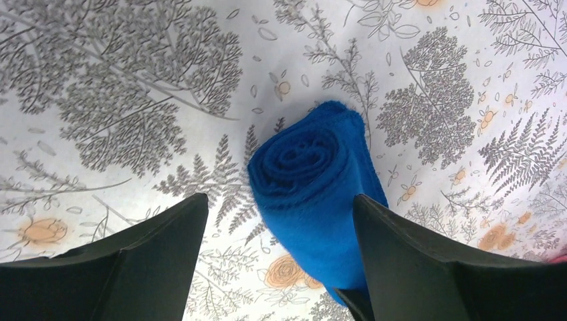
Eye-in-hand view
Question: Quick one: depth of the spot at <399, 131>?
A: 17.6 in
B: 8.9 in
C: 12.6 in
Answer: B: 8.9 in

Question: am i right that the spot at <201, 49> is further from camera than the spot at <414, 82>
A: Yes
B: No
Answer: B: No

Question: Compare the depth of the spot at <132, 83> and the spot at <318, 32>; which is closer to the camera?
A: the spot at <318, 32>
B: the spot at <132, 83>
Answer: B: the spot at <132, 83>

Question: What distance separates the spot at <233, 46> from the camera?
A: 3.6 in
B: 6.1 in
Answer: B: 6.1 in

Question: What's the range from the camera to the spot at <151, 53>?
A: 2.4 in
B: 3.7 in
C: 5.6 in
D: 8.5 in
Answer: C: 5.6 in

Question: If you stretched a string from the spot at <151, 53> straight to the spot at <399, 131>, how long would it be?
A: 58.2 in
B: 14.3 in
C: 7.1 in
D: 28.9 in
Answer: C: 7.1 in

